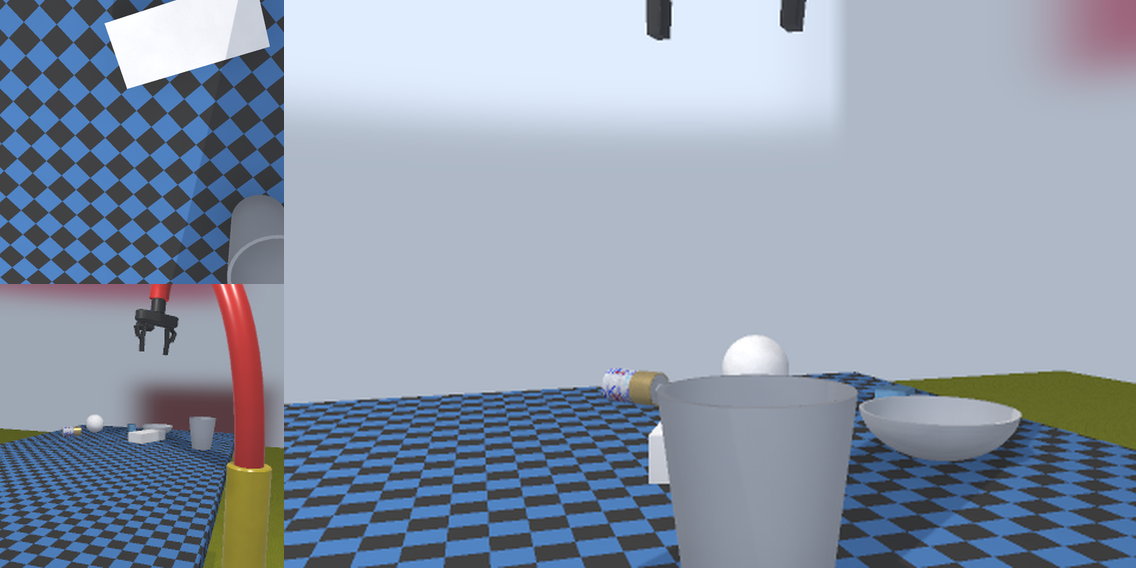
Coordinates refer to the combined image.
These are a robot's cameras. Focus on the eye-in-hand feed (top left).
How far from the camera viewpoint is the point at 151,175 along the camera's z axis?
39.3cm

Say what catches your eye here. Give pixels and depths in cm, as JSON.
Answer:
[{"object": "cup", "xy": [270, 253], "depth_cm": 38.0}, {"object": "block", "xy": [185, 36], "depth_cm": 31.5}]

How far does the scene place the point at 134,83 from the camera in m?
0.333

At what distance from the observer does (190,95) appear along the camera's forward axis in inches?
14.22

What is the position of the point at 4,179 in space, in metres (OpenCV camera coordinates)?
(-0.136, 0.037, 0.413)

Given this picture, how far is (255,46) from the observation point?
0.311 metres

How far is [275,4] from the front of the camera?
0.326 m

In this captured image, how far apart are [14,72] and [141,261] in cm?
22.8

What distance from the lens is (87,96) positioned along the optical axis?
0.373 meters

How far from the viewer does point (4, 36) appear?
36.3cm

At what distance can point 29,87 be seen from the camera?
0.377 metres

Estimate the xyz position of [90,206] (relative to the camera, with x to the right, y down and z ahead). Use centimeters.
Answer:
(-5.1, 6.5, 41.2)

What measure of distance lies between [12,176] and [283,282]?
10.89 inches
